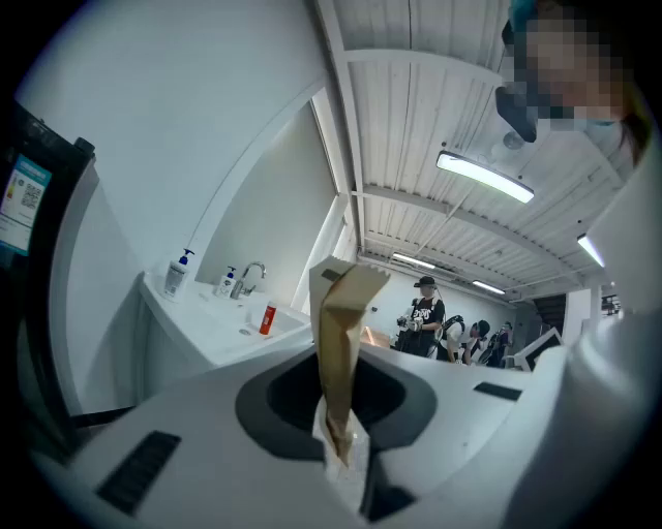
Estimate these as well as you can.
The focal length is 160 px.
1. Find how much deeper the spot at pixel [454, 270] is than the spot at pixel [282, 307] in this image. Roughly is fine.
approximately 258 centimetres
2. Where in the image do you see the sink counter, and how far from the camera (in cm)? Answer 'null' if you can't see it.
[200, 332], 34 centimetres
